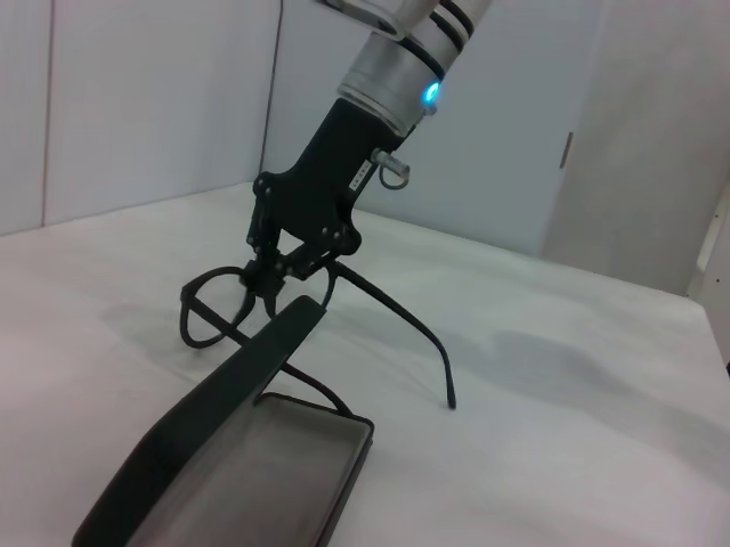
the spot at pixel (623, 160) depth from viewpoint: 160.8 centimeters
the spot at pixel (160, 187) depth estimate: 75.3 centimeters
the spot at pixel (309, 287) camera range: 60.5 centimeters
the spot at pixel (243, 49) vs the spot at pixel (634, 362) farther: The spot at pixel (243, 49)
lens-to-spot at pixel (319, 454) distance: 36.7 centimeters
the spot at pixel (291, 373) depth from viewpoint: 41.3 centimeters
